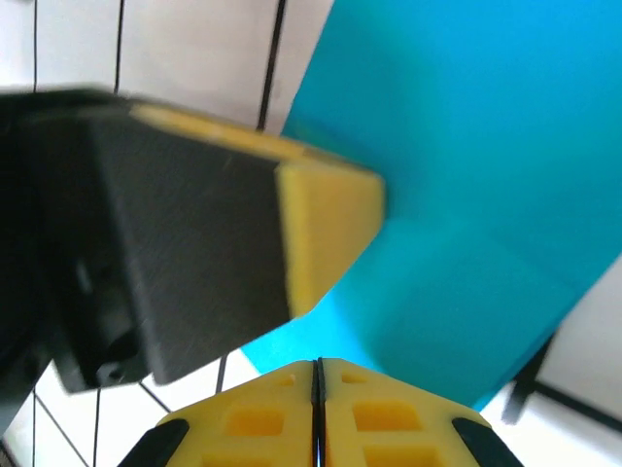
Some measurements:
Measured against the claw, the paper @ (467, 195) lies right.
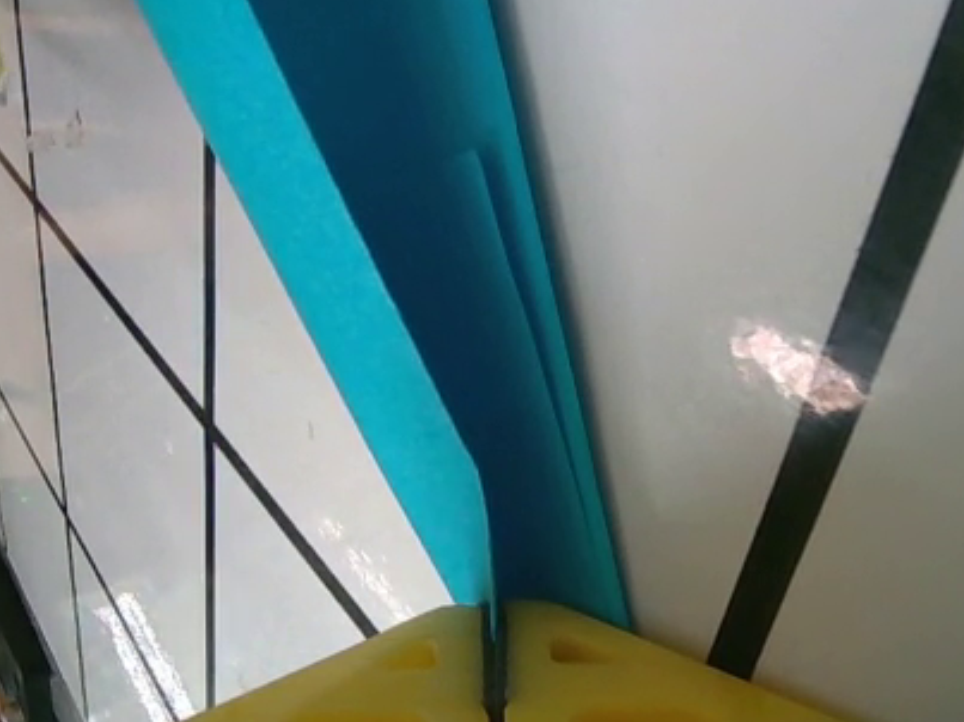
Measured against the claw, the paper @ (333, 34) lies left.
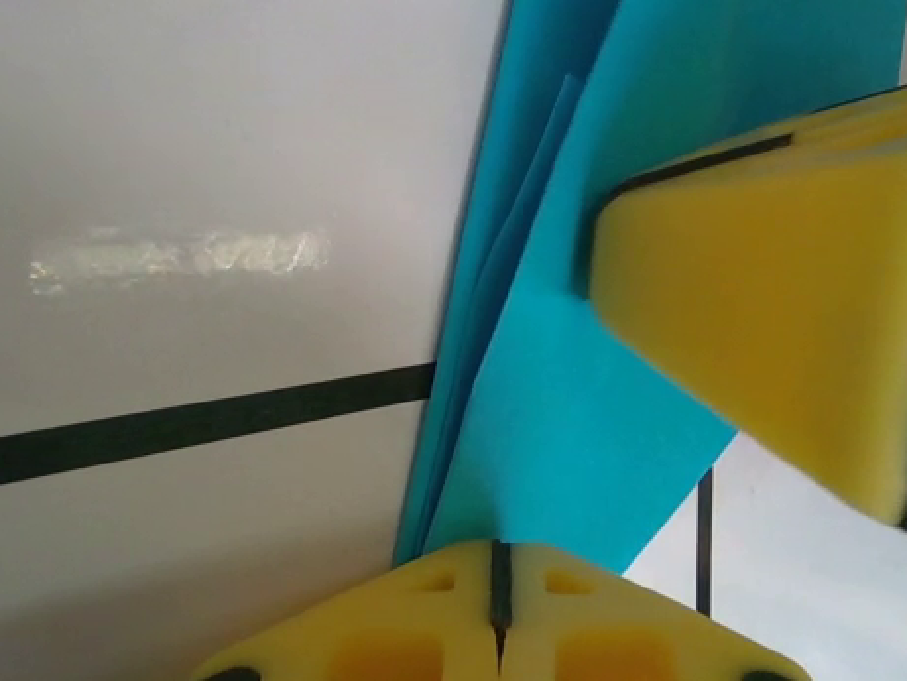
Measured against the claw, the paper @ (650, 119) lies right.
